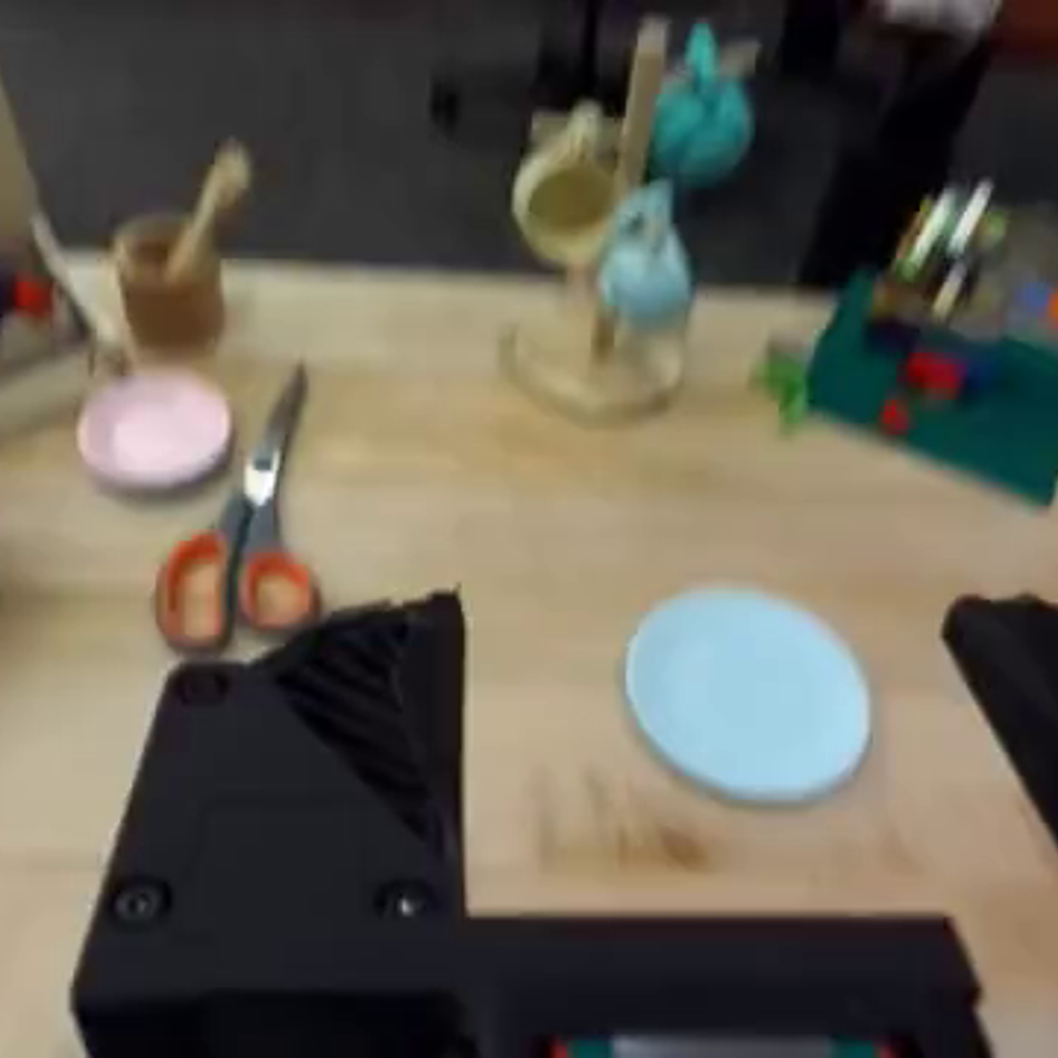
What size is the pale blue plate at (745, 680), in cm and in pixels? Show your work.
True size ≈ 11.4 cm
Opposite edges: (627, 695), (868, 695)
Apparent size = 868 - 627 = 241 px
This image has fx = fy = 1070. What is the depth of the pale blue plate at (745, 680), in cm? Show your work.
Distance from the camera = focal length * true size / apparent size = 1070 * 11.4 / 241 = 50.6 cm
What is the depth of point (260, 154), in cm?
239.7
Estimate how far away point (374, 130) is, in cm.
249.8
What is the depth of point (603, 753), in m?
0.483
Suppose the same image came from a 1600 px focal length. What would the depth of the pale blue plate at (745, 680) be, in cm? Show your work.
Distance from the camera = focal length * true size / apparent size = 1600 * 11.4 / 241 = 75.7 cm
